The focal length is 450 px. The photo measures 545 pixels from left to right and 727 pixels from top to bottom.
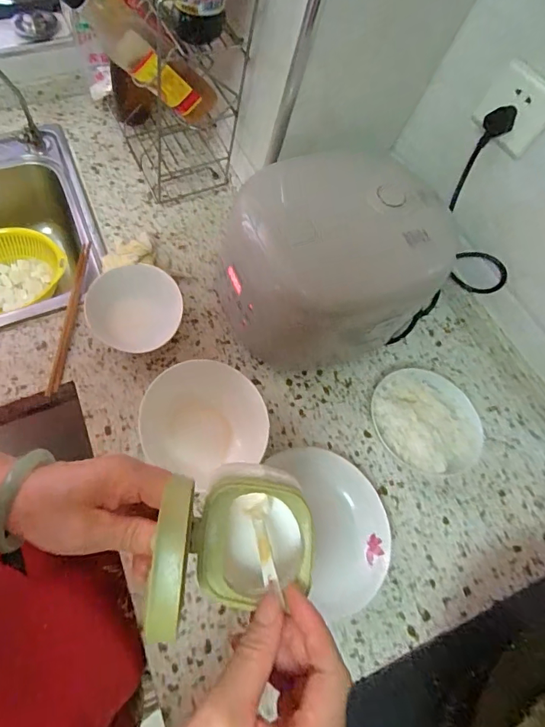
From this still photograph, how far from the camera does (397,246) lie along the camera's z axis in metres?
0.535

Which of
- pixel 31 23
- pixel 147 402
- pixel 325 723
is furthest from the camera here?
pixel 31 23

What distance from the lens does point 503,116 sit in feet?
1.815

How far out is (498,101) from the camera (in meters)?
0.549

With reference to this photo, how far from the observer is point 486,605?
617mm

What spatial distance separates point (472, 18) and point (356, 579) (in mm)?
700

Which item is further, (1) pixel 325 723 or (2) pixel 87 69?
(2) pixel 87 69

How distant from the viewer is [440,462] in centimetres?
59.8

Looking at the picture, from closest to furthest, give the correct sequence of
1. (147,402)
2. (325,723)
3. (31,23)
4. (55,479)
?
(325,723), (55,479), (147,402), (31,23)

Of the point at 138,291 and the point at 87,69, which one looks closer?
the point at 138,291

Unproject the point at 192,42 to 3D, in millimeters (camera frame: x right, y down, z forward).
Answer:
(-98, -400, 481)

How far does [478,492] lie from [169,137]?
2.426ft

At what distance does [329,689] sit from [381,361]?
0.487 m

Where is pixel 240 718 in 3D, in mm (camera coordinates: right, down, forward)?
(-20, 165, 253)

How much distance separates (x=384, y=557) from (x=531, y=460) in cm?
26.1

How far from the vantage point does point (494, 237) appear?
65.0 cm

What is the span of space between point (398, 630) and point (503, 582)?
0.141 meters

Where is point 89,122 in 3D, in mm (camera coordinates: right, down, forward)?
(-350, -463, 739)

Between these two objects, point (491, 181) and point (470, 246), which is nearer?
point (491, 181)

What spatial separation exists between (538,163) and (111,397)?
611mm

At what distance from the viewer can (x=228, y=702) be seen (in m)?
0.257

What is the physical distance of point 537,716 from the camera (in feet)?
1.674

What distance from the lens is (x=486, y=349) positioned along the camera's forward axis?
739 mm
